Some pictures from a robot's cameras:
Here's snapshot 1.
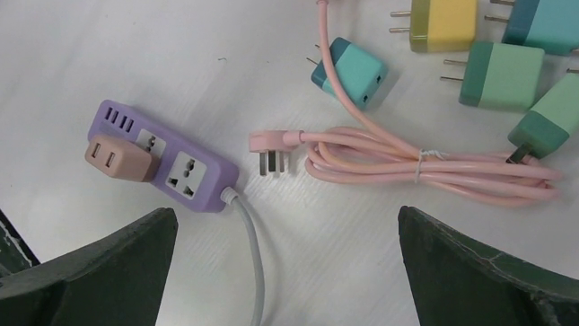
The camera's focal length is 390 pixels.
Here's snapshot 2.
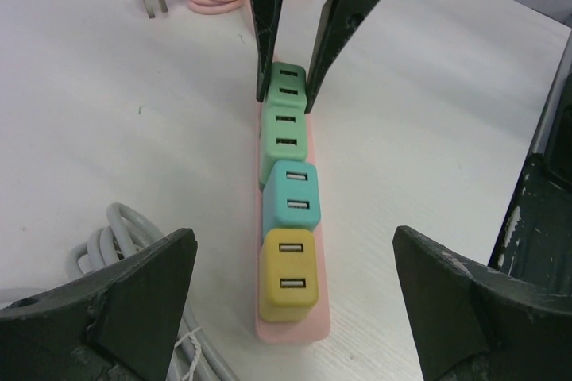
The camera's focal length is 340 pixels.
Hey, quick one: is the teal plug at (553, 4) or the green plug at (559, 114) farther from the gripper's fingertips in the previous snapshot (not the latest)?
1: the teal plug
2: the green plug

1

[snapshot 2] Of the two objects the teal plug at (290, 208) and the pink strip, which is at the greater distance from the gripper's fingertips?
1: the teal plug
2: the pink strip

2

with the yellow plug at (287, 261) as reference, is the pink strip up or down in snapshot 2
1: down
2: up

1

